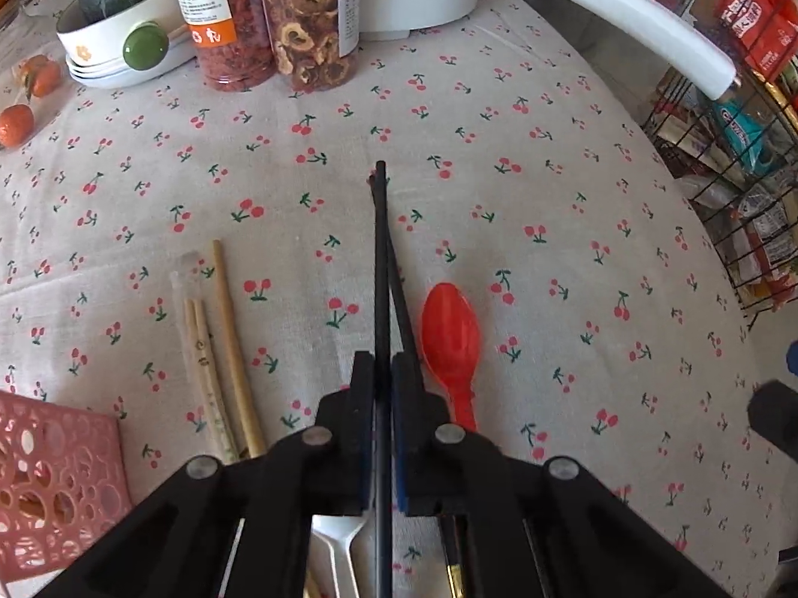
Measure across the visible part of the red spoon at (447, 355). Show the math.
Real size ≈ 2.5 cm
Edges: (423, 354), (478, 357)
Size in pixels = √((478 - 423)² + (357 - 354)²) = 55 px
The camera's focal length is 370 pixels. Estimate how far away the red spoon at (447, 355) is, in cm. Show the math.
Distance = focal length × real size / size in pixels = 370 × 2.5 / 55 = 16.8 cm
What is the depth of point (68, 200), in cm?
17.9
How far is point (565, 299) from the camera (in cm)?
17.5
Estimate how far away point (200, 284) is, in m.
0.17
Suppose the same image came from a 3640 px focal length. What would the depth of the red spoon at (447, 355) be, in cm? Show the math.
Distance = focal length × real size / size in pixels = 3640 × 2.5 / 55 = 165.5 cm
